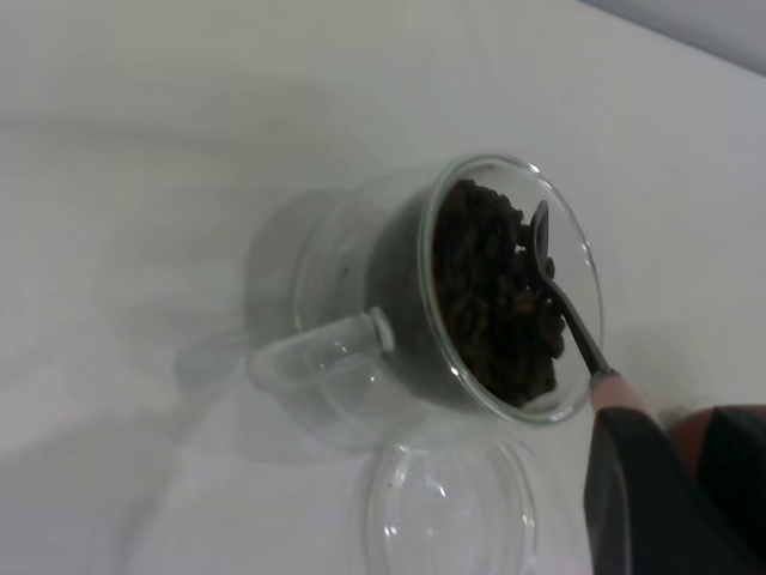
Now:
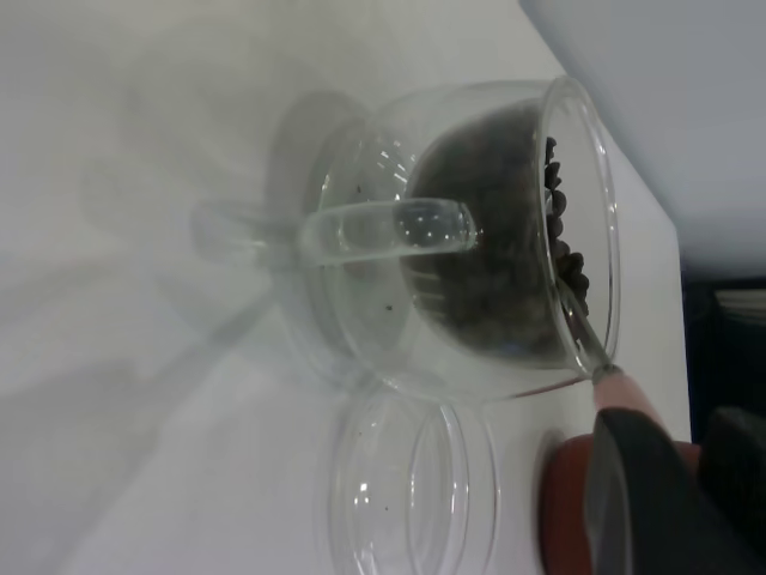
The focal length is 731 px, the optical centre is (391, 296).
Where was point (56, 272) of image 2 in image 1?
[60, 450]
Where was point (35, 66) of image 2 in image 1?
[12, 306]
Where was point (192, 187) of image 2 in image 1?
[170, 339]
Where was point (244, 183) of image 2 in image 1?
[224, 315]
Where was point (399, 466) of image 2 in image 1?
[447, 502]
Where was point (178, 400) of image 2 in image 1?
[190, 512]
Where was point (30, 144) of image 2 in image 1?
[20, 365]
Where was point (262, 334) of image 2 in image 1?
[265, 433]
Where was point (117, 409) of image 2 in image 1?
[134, 534]
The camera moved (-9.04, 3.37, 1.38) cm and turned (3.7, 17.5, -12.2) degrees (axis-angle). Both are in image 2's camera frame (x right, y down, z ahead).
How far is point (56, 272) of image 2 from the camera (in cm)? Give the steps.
Same point in image 1: (60, 450)
Lens distortion: small
Without the rotation = (60, 450) rotated by (-3.7, -17.5, 12.2) degrees = (-311, 422)
Shift in x = -311 - 56 = -367 px
Pixels from centre = -311 - 391 = -702 px
Depth = (focal length * move right - pixels from centre * move ahead) / shift = (731 * (-9.04) - (-702) * 1.38) / (-367) = (-6608.24 - (-968.76)) / (-367) = -5639.48 / (-367) = 15.4 cm
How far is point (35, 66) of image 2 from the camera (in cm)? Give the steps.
Same point in image 1: (12, 306)
Lens distortion: small
Without the rotation = (12, 306) rotated by (-3.7, -17.5, 12.2) degrees = (-332, 233)
Shift in x = -332 - 35 = -367 px
Pixels from centre = -332 - 391 = -723 px
Depth = (focal length * move right - pixels from centre * move ahead) / shift = (731 * (-9.04) - (-723) * 1.38) / (-367) = (-6608.24 - (-997.74)) / (-367) = -5610.5 / (-367) = 15.3 cm
